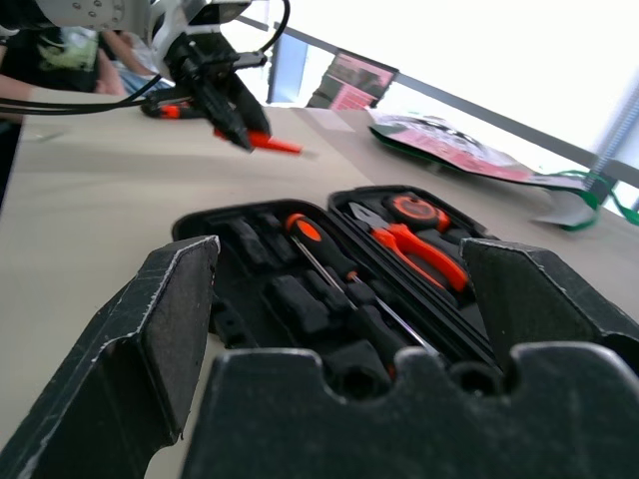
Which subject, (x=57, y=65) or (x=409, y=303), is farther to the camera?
(x=57, y=65)

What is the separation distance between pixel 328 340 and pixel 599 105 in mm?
815

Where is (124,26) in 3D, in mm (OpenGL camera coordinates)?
(-170, 188, -352)

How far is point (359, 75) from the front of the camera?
1051 mm

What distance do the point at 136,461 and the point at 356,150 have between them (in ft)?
1.914

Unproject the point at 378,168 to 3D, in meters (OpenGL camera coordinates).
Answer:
(0.092, 0.097, -0.567)

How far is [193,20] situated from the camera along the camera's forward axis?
1.046 ft

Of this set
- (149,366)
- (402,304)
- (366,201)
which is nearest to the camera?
(149,366)

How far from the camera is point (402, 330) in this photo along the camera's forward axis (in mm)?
267

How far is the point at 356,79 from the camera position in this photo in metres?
1.062

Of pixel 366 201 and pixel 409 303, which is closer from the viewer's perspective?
pixel 409 303

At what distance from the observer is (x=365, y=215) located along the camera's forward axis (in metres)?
0.381

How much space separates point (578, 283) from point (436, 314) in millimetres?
214

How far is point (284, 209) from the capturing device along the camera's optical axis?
0.359 metres

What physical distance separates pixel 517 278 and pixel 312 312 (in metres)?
0.189

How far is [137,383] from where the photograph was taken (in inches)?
2.38

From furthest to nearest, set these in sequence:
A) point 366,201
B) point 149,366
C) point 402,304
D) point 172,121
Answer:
1. point 172,121
2. point 366,201
3. point 402,304
4. point 149,366

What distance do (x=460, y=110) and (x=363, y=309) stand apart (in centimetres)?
86.4

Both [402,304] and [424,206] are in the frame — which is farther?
[424,206]

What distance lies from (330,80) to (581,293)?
1177 mm

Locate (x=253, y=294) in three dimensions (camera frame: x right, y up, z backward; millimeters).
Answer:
(-44, -42, -282)

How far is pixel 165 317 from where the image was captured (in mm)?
64

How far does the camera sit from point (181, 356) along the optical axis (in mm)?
71
